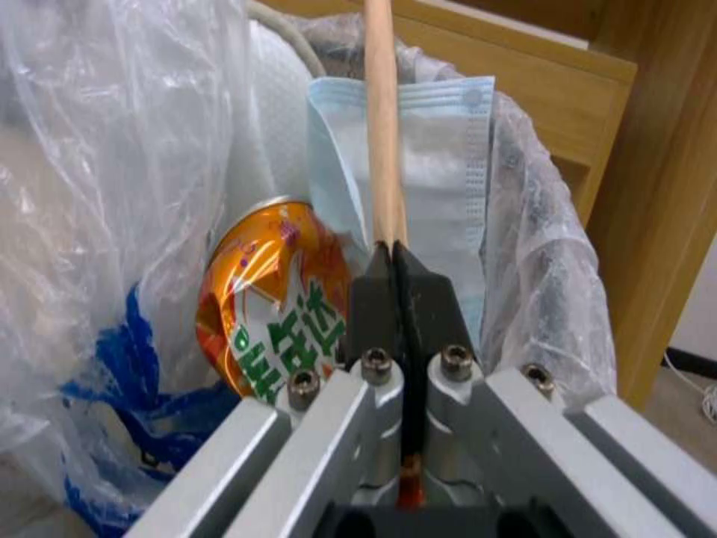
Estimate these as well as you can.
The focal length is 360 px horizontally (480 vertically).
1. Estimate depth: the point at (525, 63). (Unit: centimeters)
41.7 cm or so.
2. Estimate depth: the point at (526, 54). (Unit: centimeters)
41.5 cm or so.
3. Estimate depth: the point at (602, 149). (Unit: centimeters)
43.4 cm or so.
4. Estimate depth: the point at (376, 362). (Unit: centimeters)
9.5 cm or so.
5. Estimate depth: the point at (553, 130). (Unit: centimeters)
43.2 cm or so.
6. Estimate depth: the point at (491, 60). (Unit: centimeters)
41.7 cm or so.
